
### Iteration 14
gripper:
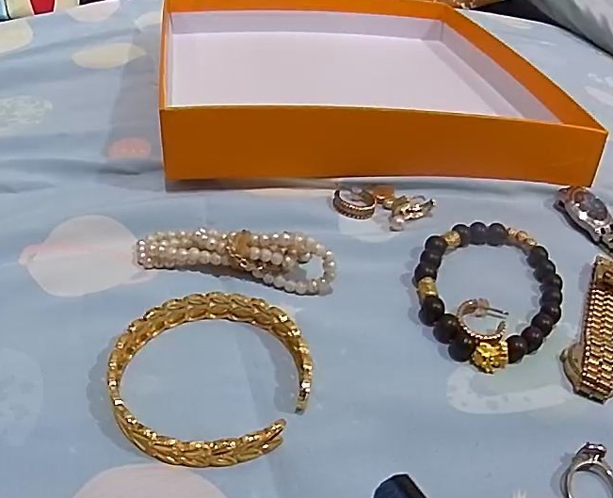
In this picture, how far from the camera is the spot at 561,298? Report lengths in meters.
Around 0.19 meters.
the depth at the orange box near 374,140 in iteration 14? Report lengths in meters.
Around 0.23 meters.
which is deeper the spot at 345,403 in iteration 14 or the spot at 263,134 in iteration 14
The spot at 263,134 in iteration 14.

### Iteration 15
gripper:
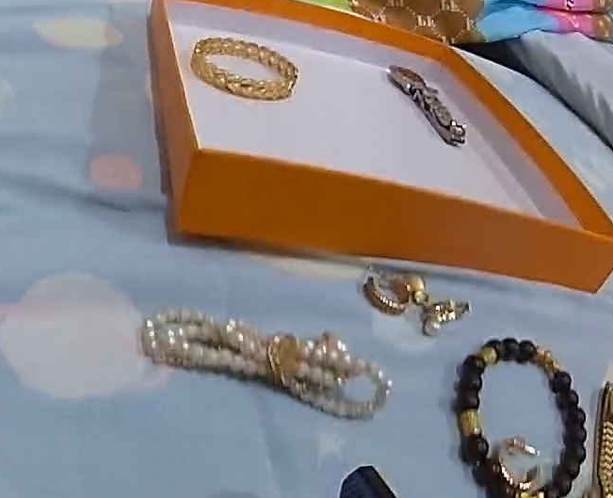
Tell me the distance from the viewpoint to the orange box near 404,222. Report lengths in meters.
Around 0.20 meters.

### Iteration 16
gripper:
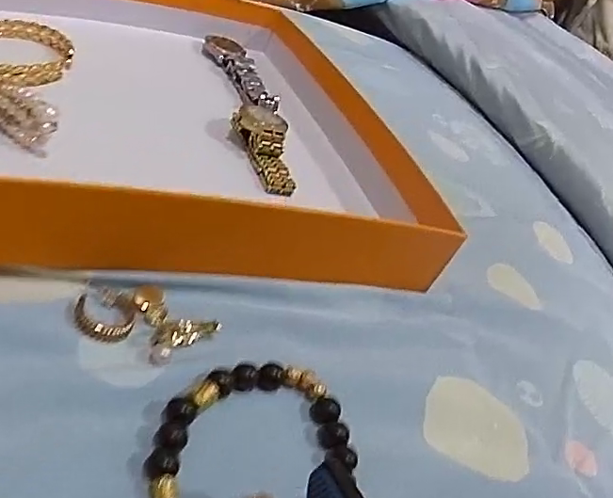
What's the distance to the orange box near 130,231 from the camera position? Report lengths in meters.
Around 0.15 meters.

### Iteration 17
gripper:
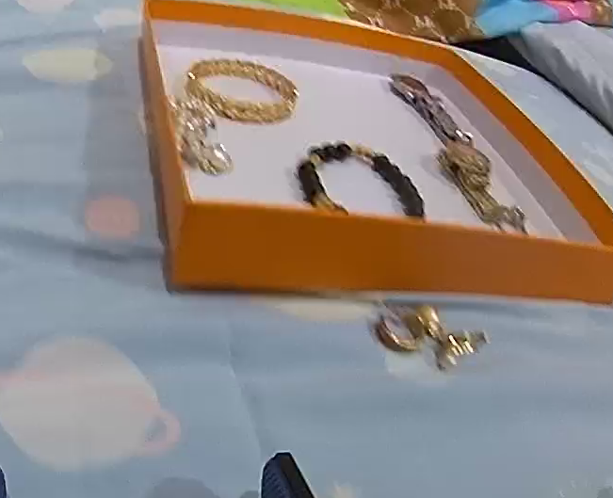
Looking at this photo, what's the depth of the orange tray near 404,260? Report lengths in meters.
Around 0.19 meters.

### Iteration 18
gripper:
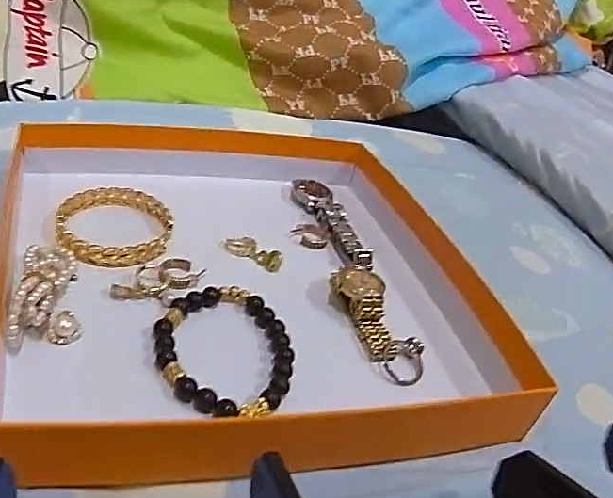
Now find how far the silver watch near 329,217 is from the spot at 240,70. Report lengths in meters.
Around 0.25 meters.
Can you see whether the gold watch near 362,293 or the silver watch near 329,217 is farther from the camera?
The silver watch.
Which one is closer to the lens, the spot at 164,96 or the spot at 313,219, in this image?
The spot at 313,219.

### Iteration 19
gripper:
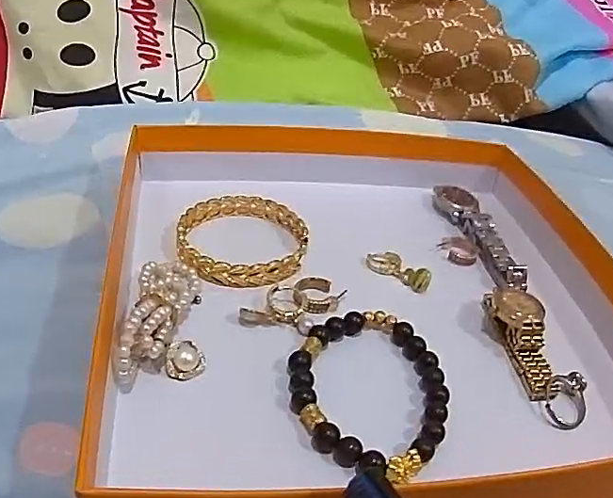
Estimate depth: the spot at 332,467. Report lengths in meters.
Around 0.16 meters.
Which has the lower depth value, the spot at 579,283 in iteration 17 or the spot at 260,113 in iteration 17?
The spot at 579,283 in iteration 17.
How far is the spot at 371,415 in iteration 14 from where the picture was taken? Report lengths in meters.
Around 0.16 meters.
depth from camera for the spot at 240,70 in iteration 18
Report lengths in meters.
Around 0.51 meters.
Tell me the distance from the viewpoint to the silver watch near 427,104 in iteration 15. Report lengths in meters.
Around 0.34 meters.
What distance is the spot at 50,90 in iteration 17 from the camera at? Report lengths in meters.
Around 0.25 meters.
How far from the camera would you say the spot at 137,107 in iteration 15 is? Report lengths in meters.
Around 0.24 meters.
